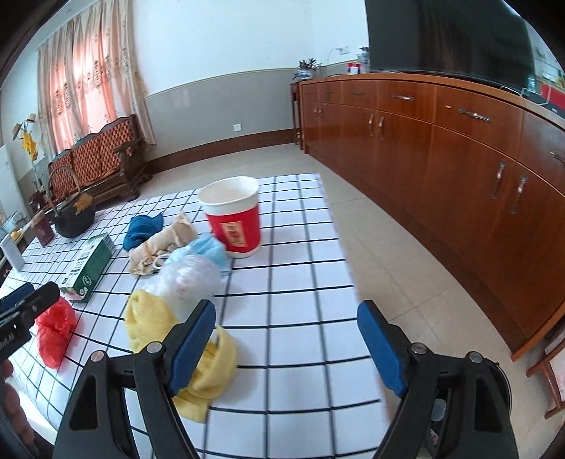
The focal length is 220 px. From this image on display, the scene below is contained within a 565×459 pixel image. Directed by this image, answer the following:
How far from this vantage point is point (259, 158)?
2158 millimetres

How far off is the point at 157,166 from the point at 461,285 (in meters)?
2.974

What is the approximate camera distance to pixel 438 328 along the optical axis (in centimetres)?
54.4

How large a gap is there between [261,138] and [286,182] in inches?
90.76

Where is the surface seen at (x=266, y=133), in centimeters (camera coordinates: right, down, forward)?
(-19.0, -115.8, 246.8)

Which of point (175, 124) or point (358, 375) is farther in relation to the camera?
point (175, 124)

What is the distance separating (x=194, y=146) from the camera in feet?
7.629

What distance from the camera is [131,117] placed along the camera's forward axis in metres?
1.785

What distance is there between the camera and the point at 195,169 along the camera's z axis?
2187mm

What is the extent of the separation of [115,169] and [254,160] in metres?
1.411

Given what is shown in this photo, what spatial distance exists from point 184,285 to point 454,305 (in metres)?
0.883

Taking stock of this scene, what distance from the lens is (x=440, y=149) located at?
2.123 feet

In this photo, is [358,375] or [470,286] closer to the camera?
[358,375]

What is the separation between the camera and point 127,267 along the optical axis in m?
0.265

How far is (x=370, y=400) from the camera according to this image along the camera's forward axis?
111 mm

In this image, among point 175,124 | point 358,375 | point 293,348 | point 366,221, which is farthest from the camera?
point 175,124

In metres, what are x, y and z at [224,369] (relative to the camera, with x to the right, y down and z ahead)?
(-0.040, 0.094, 0.123)

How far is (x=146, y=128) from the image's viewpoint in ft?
6.535

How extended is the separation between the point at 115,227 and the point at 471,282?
1.158 m

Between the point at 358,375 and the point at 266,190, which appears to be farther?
the point at 266,190

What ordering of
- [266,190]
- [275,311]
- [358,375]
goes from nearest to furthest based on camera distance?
[358,375] → [275,311] → [266,190]

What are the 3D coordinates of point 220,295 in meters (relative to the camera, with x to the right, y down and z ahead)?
(-0.065, 0.067, 0.212)

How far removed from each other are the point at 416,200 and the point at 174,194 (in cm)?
95.8
